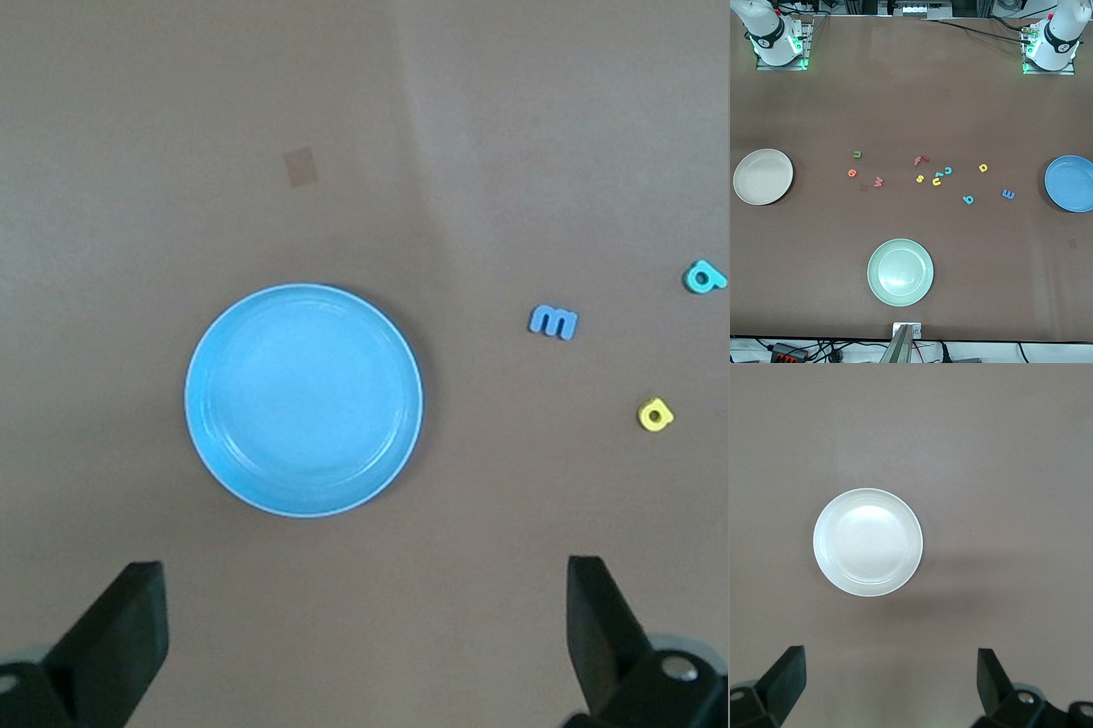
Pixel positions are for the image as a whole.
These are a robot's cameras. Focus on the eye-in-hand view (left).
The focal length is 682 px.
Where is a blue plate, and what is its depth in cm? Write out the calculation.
Position in the image: (304, 400)
Edge pixels: (184, 400), (423, 400)
Span in pixels = 423 - 184 = 239 px
True span ≈ 19.9 cm
Distance = focal length · true span / span in pixels = 682 · 19.9 / 239 = 56.8 cm
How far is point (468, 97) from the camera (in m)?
0.567
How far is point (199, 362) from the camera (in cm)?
56.5
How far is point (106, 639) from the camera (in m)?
0.121
